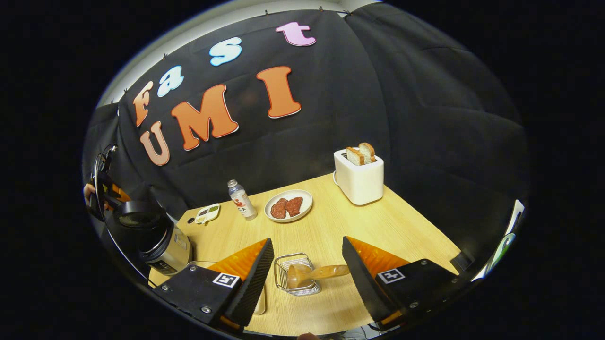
Is the spot at pixel (178, 165) more remote from the camera than the spot at pixel (408, 123)?
A. No
B. Yes
B
What depth does the camera see the spot at pixel (411, 243) at?
A. 28cm
B. 57cm
A
Compare the depth of the spot at pixel (272, 206) and the spot at pixel (288, 235). Which is farther?
A. the spot at pixel (272, 206)
B. the spot at pixel (288, 235)
A
Which is the far one, the spot at pixel (366, 206) or the spot at pixel (307, 164)?
A. the spot at pixel (366, 206)
B. the spot at pixel (307, 164)
B
What distance is there between the spot at pixel (307, 164) and the spot at pixel (178, 165)?
A. 39cm
B. 78cm
B
